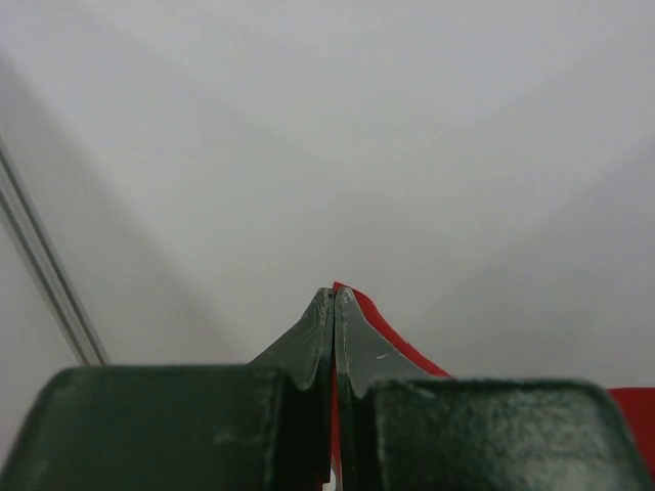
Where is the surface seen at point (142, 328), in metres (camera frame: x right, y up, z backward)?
(-0.310, -0.135, -0.648)

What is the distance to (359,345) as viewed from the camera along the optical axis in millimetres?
91

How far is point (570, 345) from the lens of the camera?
0.673 m

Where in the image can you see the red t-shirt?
(384,332)

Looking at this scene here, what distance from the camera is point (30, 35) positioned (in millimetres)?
443

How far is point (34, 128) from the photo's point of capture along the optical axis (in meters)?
0.490

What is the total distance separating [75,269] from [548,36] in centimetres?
70.2

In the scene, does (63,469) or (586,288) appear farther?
(586,288)

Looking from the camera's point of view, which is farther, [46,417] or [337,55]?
[337,55]

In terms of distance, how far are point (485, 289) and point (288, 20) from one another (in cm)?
46.4

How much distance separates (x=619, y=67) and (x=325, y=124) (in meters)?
0.354

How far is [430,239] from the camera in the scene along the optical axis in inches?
22.63

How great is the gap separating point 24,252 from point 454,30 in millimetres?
627

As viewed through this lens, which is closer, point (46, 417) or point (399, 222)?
point (46, 417)

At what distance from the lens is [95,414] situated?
0.032 meters

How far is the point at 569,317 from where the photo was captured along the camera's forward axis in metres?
0.646

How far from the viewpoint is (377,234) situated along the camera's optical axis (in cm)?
57.0

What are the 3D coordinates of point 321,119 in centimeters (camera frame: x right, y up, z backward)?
(-1.3, 15.7, -49.2)
